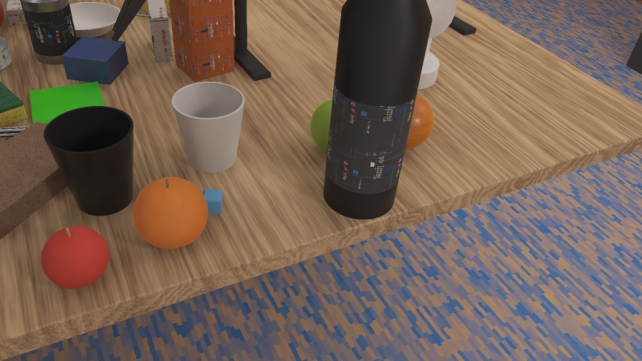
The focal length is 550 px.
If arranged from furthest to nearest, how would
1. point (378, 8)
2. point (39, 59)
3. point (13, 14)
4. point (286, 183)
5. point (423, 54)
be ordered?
point (13, 14)
point (39, 59)
point (286, 183)
point (423, 54)
point (378, 8)

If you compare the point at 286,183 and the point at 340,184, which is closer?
the point at 340,184

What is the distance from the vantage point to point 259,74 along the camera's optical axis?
2.864 feet

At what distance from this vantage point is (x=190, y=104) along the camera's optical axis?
0.69 metres

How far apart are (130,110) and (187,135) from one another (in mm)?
180

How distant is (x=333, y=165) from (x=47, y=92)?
45.9 centimetres

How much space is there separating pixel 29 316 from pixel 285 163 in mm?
339

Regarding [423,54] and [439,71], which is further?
[439,71]

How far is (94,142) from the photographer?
2.082ft

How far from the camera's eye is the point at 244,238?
0.61 metres

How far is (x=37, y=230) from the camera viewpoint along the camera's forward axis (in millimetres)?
596

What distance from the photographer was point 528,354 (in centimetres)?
134.0

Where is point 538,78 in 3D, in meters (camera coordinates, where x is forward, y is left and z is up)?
(0.956, -0.376, 0.177)

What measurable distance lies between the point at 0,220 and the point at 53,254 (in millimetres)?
113

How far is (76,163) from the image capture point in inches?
22.00

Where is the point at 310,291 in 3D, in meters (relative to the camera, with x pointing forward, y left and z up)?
(1.443, 0.027, -0.289)

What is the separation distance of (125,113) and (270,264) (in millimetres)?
231

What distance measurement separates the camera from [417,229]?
1.65 metres

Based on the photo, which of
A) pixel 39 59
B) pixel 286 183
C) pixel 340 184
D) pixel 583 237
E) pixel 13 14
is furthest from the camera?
pixel 583 237

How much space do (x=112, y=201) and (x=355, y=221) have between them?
0.895ft

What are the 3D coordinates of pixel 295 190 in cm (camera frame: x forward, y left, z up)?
(67.9, 3.1, -1.2)

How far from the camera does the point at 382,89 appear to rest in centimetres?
53.7
